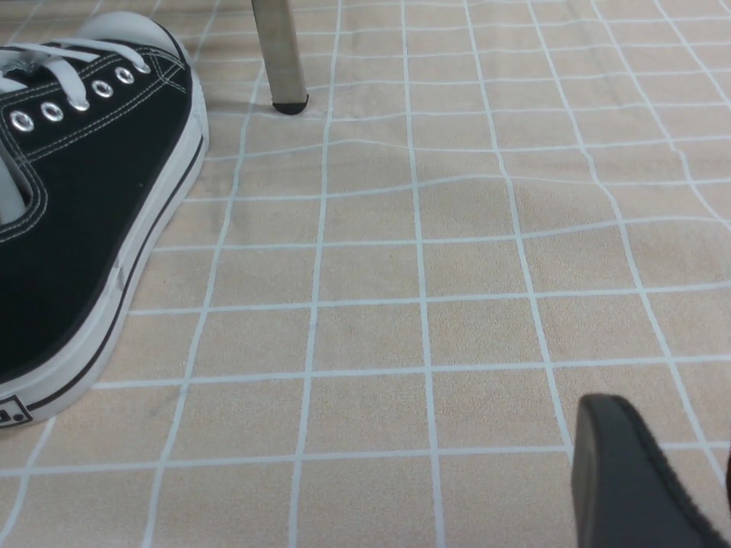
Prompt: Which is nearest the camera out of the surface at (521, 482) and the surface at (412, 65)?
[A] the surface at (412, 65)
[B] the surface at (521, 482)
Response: B

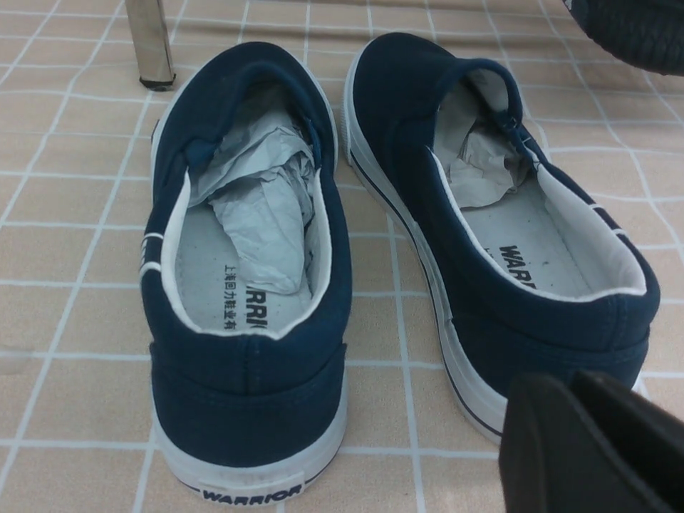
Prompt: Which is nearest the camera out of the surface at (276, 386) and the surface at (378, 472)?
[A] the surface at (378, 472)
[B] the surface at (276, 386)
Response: B

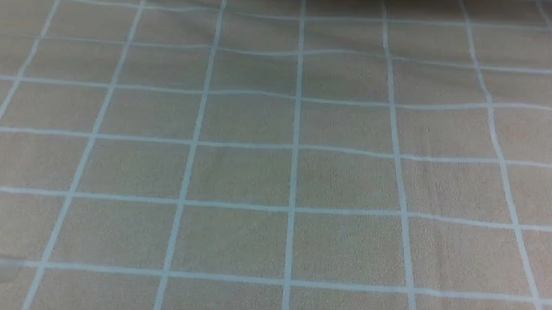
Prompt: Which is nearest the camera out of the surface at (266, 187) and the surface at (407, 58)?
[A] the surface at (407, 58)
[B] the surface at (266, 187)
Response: B

